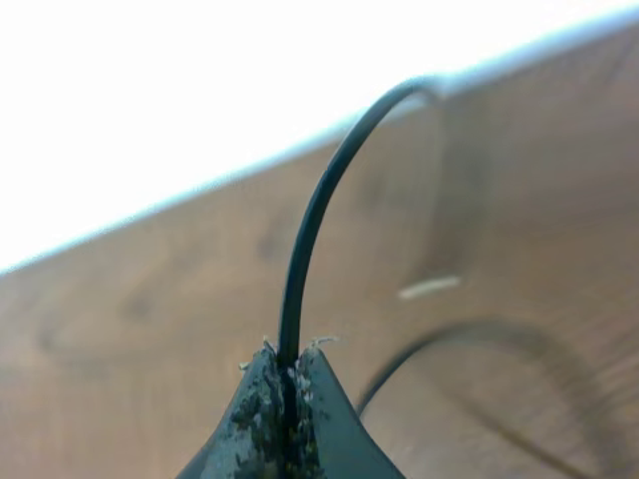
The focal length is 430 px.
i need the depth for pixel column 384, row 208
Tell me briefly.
Pixel column 384, row 208 sits 0.367 m from the camera.

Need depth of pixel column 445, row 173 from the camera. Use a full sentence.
Measured from the camera, pixel column 445, row 173 is 0.364 m away.

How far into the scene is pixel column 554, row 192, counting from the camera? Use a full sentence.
In camera coordinates, pixel column 554, row 192 has a depth of 0.336 m.

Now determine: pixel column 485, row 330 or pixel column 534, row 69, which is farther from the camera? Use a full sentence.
Out of pixel column 485, row 330 and pixel column 534, row 69, the one further from the camera is pixel column 534, row 69.

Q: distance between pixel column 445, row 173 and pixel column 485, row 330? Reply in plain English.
Straight-line distance, pixel column 445, row 173 to pixel column 485, row 330: 0.129 m.

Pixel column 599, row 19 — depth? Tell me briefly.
The depth of pixel column 599, row 19 is 0.357 m.

